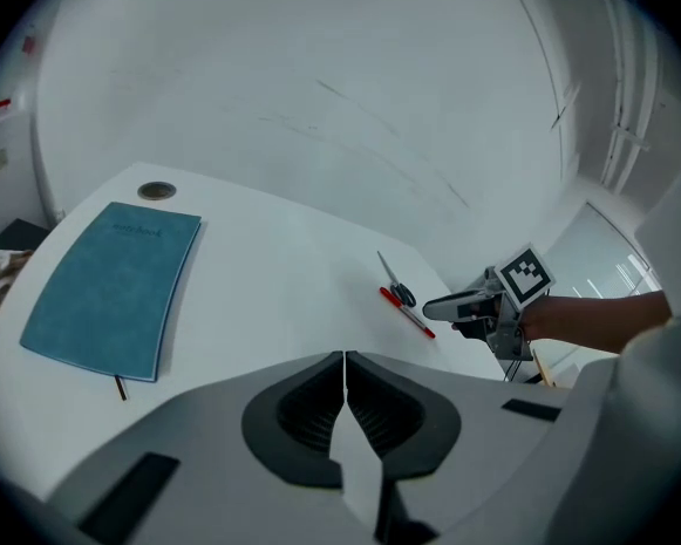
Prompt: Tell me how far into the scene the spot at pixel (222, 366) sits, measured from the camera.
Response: 5.0 inches

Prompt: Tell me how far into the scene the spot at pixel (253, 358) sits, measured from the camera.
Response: 5.8 inches

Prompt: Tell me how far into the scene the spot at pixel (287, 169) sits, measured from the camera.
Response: 20.5 inches

